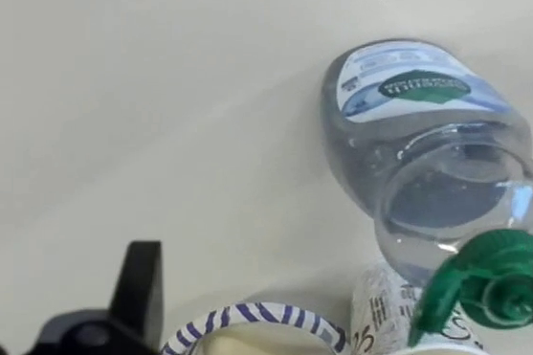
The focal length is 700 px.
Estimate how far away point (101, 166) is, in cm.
42.9
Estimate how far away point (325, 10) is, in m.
0.383
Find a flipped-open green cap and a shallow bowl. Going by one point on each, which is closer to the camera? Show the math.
Flipped-open green cap: at (499, 253), depth: about 19.8 cm
Shallow bowl: at (259, 313), depth: about 43.0 cm
Compare the depths: 19.8 < 43.0
Closer: flipped-open green cap
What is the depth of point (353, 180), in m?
0.293
